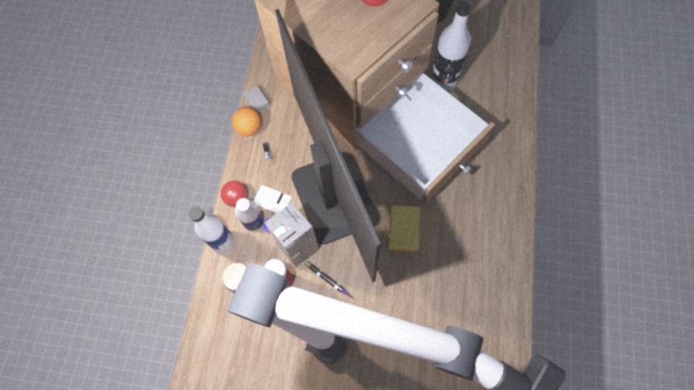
Question: Give me the range from the camera to the bottle at (x=249, y=215). [meters]
Answer: Approximately 1.22 metres.

Question: Compute the depth difference, the spot at (x=223, y=146) minus the sponge at (x=404, y=228). [meters]
Answer: Approximately 0.80 metres.

Question: Distance of the monitor at (x=329, y=173) from camera < 2 metres?
Answer: Yes.

Question: Can you tell how far the card at (x=272, y=199) is from the camera, in meters?
Answer: Approximately 1.35 metres.

Question: Not the pixel distance, the real one: how far is the sponge at (x=404, y=228) from the monitor at (x=329, y=173), in meters?
Answer: Approximately 0.27 metres.

Question: What is the distance between the camera and the spot at (x=181, y=311), in meters?
Answer: Approximately 1.86 metres.

